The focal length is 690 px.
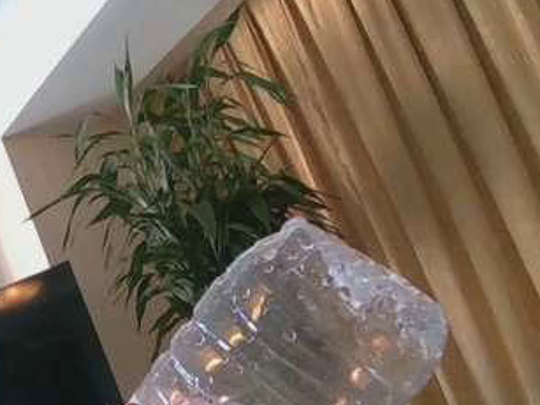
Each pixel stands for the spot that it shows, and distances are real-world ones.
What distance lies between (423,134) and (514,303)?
2.066 ft

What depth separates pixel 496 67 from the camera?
226.6 centimetres

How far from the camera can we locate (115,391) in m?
2.35

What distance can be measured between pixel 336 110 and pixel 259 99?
374mm

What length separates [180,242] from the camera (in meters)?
2.10

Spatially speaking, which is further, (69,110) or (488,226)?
(69,110)

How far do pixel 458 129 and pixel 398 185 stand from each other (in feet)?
0.93

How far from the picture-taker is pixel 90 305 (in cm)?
273.3

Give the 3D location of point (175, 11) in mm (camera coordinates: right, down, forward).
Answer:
(-338, -665, 2472)

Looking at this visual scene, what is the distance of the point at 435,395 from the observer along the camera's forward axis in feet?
8.15

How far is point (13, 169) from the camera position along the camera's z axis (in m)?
2.75

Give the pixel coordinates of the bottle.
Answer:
[285, 363]

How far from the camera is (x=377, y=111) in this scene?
99.98 inches

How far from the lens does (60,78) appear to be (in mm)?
2520

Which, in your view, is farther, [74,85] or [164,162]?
[74,85]

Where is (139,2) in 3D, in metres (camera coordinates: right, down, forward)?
(-0.428, -0.647, 2.282)

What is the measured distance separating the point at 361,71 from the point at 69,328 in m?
1.39

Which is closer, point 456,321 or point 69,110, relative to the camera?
point 456,321
